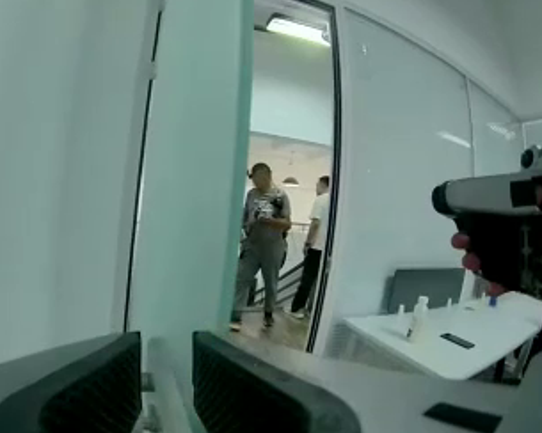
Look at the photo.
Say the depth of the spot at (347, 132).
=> About 51.0in.
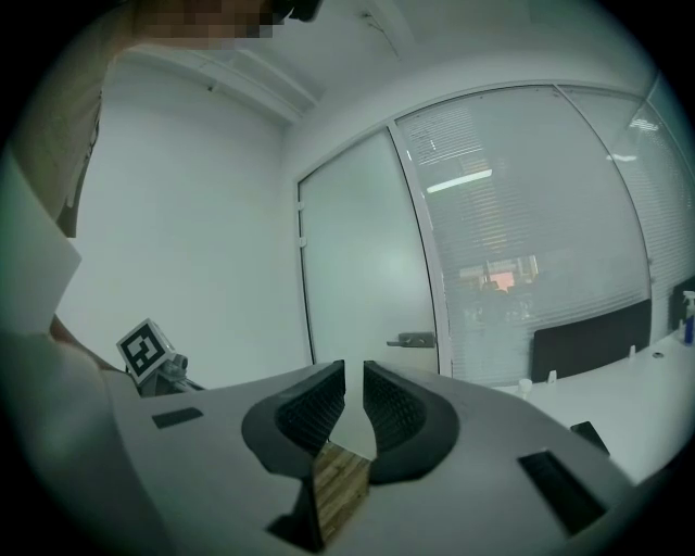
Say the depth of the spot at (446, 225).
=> About 26.7in.
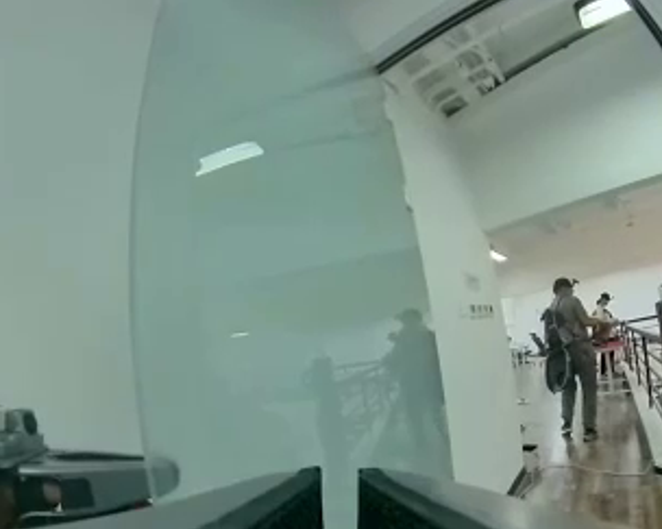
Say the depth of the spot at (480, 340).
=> About 75.4in.
